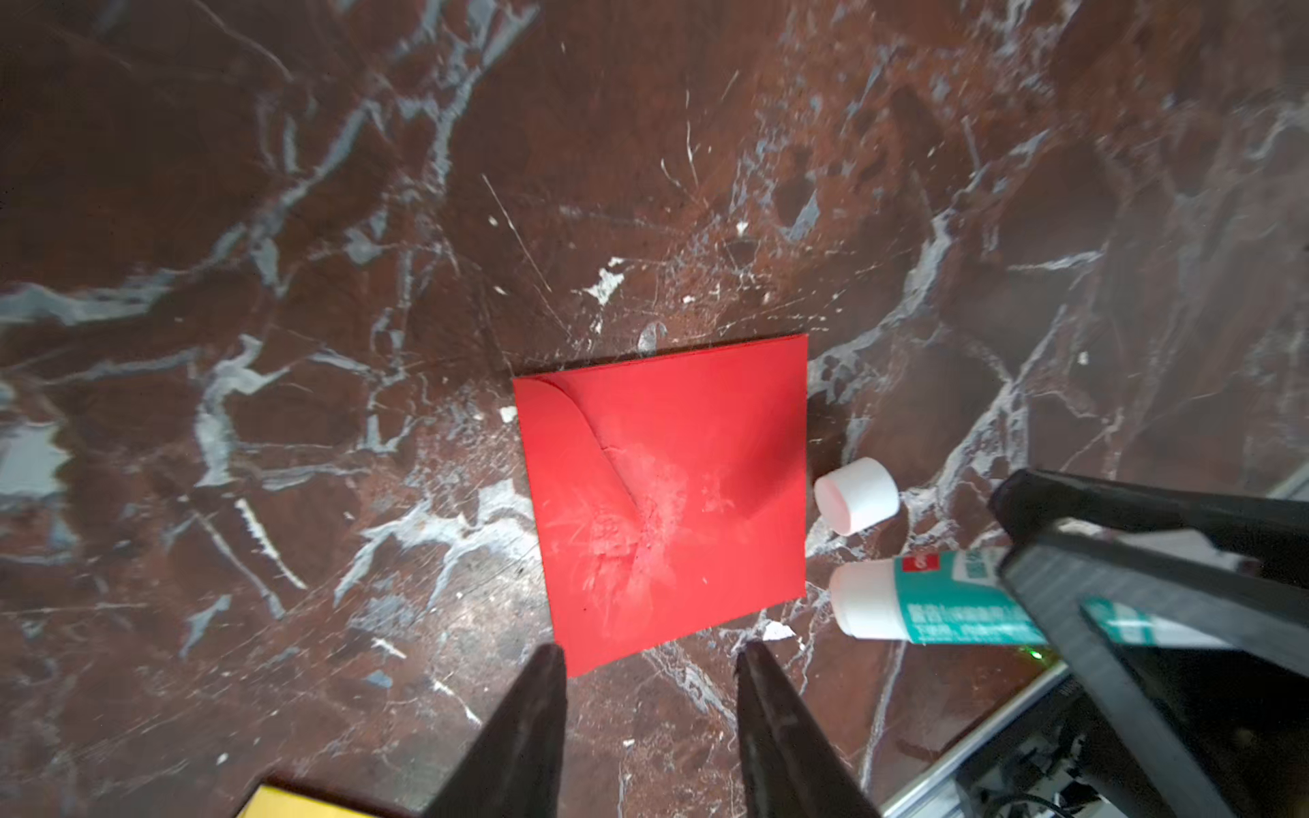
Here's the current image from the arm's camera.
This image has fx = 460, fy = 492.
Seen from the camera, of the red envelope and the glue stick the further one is the red envelope.
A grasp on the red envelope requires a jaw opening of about 11 cm.
